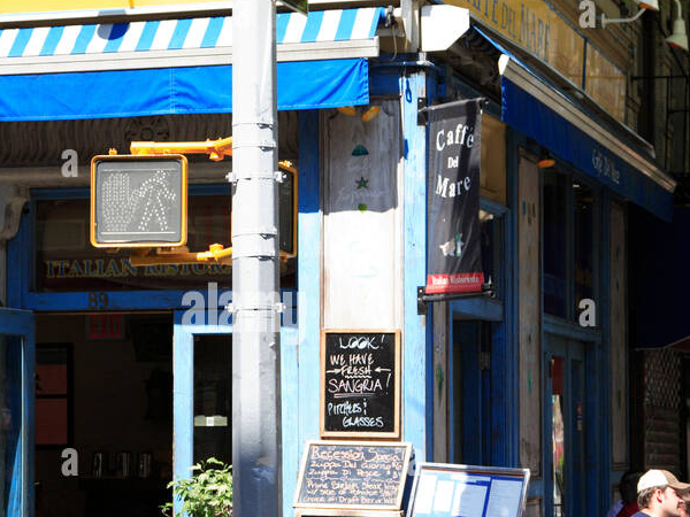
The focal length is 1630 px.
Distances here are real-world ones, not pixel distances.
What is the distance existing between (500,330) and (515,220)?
0.88 meters

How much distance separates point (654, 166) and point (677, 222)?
1.11 meters

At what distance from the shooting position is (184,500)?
1064cm

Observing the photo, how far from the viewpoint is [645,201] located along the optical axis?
1565 cm

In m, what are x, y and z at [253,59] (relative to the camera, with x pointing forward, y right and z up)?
(8.26, -0.46, 1.00)

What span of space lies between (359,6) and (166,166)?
5.40ft

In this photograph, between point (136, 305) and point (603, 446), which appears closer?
point (136, 305)

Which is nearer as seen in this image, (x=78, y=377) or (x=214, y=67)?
(x=214, y=67)

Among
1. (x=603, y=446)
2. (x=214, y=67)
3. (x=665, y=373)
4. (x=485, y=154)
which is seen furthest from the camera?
(x=665, y=373)

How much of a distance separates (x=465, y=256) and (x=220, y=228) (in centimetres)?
187

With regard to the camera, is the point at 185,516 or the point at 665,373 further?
the point at 665,373

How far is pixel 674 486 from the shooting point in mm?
10364

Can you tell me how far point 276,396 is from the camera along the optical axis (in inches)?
316

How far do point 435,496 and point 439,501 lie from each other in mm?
47

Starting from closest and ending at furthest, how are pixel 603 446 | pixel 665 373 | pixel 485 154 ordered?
1. pixel 485 154
2. pixel 603 446
3. pixel 665 373

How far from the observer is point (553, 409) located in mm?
13910

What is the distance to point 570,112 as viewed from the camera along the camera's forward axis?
12.8 m

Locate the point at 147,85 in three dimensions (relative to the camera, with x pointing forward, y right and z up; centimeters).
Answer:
(1054, -127, 111)

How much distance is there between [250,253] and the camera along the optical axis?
26.5ft

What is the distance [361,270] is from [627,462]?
22.3 feet

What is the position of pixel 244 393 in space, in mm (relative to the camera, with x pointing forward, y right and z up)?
(7989, -494, -664)

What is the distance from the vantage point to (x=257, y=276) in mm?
8048

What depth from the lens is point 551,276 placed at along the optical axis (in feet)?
46.8
